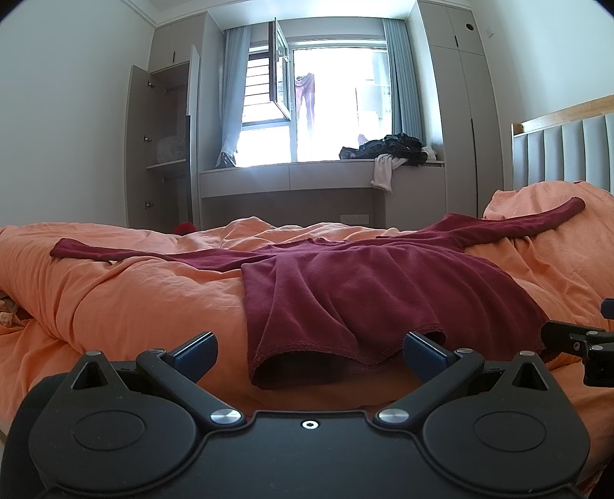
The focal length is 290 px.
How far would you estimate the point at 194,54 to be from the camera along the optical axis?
5.240 feet

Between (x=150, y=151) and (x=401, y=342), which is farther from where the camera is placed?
(x=150, y=151)

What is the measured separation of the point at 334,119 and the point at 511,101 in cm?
171.3

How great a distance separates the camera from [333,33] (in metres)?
2.094

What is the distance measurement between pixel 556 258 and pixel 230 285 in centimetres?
58.9

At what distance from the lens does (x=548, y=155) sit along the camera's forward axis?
3.304 feet

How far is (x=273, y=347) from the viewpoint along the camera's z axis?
227 mm

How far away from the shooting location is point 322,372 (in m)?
0.240

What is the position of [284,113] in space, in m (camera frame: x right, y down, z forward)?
(-0.239, -1.329, 2.248)

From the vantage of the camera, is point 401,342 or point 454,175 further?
point 454,175

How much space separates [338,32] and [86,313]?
297.5cm

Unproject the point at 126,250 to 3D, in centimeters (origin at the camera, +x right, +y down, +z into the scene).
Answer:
(-34.7, -3.0, 45.7)

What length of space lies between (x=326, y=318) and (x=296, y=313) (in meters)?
0.027

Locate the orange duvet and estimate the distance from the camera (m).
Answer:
(126, 292), 0.320 m

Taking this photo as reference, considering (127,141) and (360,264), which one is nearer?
(360,264)

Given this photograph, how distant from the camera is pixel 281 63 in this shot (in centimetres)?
220.4

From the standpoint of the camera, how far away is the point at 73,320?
1.043ft

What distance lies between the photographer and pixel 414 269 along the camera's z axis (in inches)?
13.95
